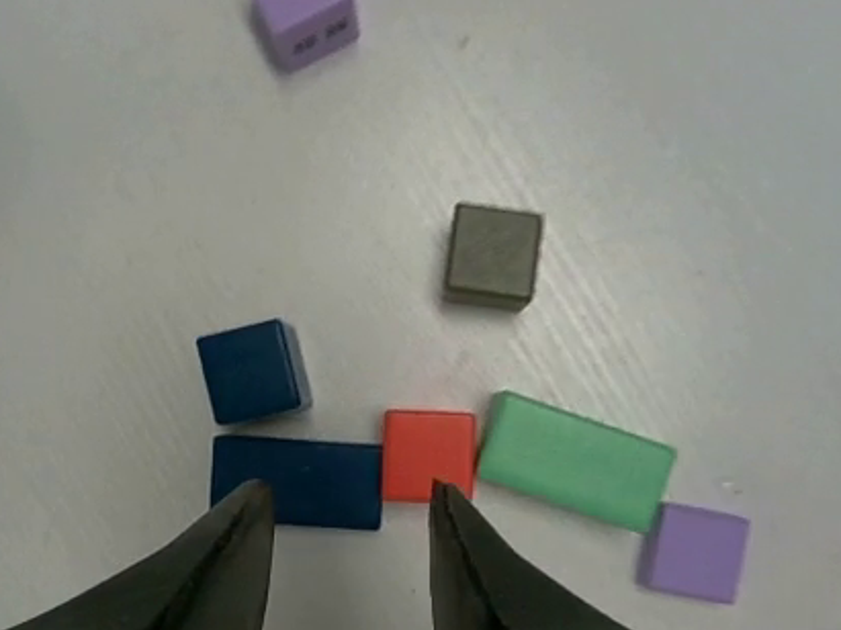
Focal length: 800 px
Question: A gripper sweeps horizontally across the image from the right edge to the left edge. Which does it pass first, the green brick at 590,467 or the blue cube at 252,365?
Answer: the green brick

Question: Counting pixel rows from the top of the image, which of the green brick at 590,467 or the blue cube at 252,365 has the higher row index?
Answer: the green brick

Question: If the box drawn around the blue brick at 326,483 is expanded until it covers the green brick at 590,467 too, which vertical edge of the box stays where it was, the left or right one?
Answer: left

Question: If the robot must leave behind whichever item appears nearer the top of the photo, which of the blue cube at 252,365 or the green brick at 590,467 does it take?
Answer: the green brick

